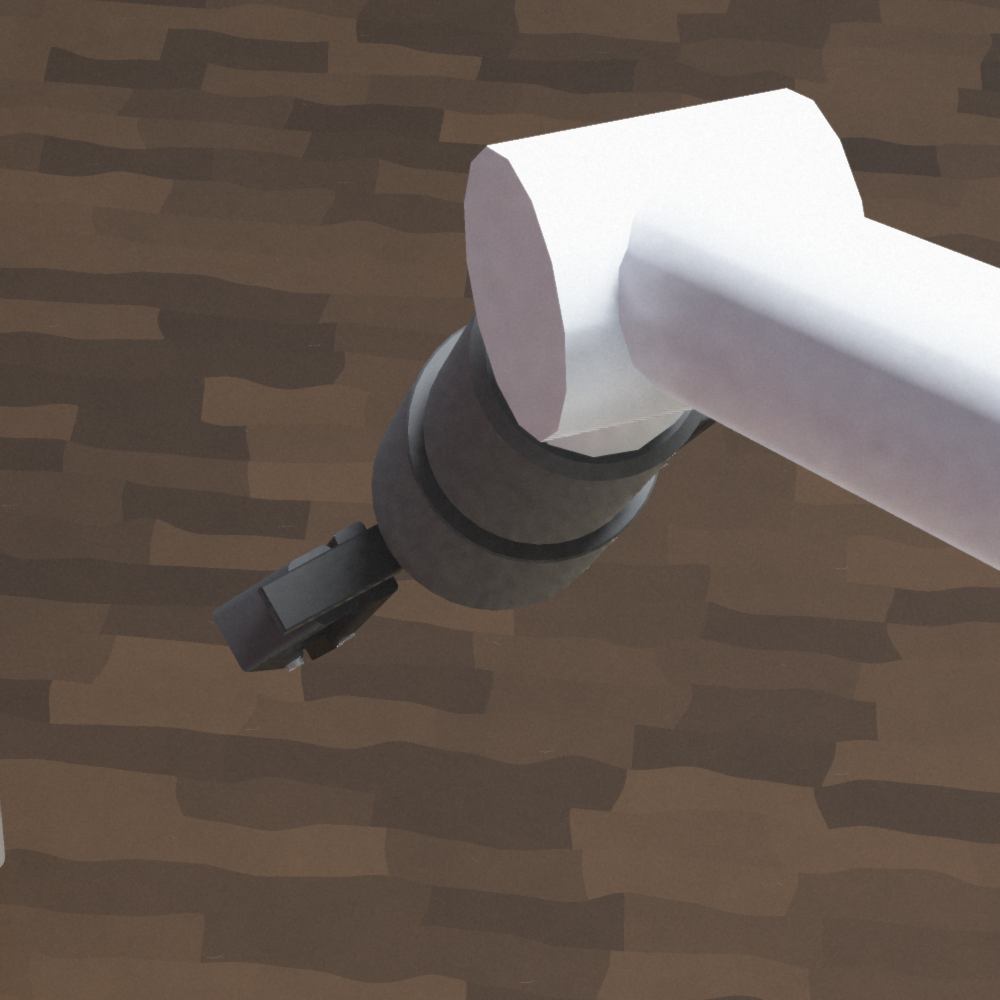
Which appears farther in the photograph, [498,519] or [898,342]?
[498,519]

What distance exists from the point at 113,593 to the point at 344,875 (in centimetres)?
28.7

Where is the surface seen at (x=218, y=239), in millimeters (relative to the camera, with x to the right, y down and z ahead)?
(-206, -191, 2639)

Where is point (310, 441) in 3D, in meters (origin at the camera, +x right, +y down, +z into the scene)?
(-0.131, -0.040, 2.483)

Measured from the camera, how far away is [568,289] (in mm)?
649

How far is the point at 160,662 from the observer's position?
2324 mm

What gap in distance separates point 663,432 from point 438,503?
3.20 inches

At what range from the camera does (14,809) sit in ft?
7.310

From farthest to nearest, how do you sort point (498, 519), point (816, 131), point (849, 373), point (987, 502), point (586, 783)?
point (586, 783)
point (498, 519)
point (816, 131)
point (849, 373)
point (987, 502)

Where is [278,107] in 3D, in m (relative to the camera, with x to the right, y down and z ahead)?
(-0.169, -0.300, 2.757)

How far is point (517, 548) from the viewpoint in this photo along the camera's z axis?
81.4cm

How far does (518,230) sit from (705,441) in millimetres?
1840

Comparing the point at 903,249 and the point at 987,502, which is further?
the point at 903,249

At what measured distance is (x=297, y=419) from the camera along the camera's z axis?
8.200 ft

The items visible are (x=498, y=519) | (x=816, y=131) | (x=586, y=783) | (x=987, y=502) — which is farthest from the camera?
(x=586, y=783)

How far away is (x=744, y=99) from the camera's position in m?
0.684

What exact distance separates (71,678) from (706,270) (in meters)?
1.722

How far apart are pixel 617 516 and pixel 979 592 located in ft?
5.273

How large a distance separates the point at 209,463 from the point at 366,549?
5.255ft

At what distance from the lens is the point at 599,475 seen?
0.748m

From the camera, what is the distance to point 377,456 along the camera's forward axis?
86.9 centimetres

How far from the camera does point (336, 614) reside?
872 mm

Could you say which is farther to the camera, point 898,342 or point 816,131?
point 816,131
